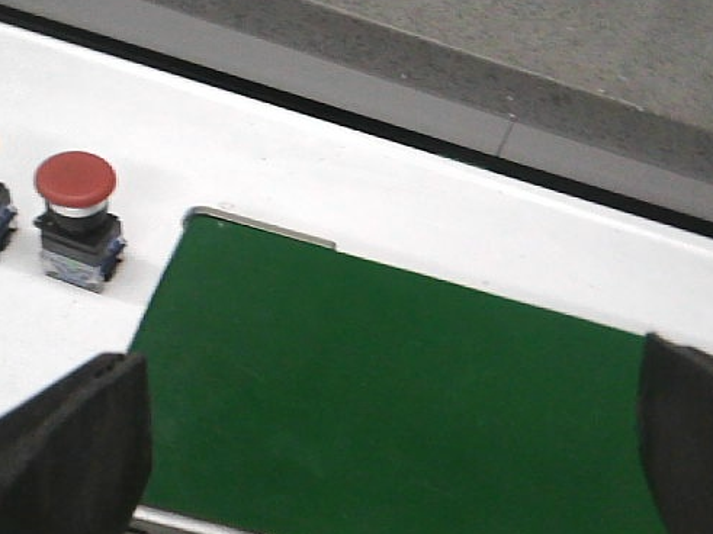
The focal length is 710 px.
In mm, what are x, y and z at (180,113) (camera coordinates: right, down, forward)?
(-129, -113, 528)

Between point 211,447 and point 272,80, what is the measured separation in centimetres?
33.4

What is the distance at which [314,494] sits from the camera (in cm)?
29.9

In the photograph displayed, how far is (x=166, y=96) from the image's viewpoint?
53.8 centimetres

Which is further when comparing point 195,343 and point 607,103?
point 607,103

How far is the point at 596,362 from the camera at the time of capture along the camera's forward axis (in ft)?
1.215

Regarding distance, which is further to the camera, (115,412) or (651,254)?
(651,254)

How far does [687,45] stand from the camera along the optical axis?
568mm

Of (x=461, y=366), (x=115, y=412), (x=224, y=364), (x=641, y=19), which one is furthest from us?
(x=641, y=19)

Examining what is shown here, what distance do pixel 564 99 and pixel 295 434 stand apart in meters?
0.317

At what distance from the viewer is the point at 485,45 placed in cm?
49.8

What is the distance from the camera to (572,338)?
1.238ft

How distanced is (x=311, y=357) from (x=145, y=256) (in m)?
0.156

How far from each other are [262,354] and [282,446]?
0.045 meters

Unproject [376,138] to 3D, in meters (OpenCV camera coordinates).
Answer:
(0.016, -0.101, 0.557)

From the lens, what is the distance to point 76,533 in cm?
8.3

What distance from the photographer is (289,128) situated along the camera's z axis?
1.782ft

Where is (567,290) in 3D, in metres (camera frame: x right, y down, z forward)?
(0.148, 0.017, 0.497)

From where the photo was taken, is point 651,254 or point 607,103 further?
point 651,254

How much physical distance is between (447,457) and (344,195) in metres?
0.238

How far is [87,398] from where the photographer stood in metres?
0.085

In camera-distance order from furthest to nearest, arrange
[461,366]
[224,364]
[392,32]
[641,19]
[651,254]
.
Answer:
[641,19]
[651,254]
[392,32]
[461,366]
[224,364]

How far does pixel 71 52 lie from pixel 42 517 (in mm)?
538
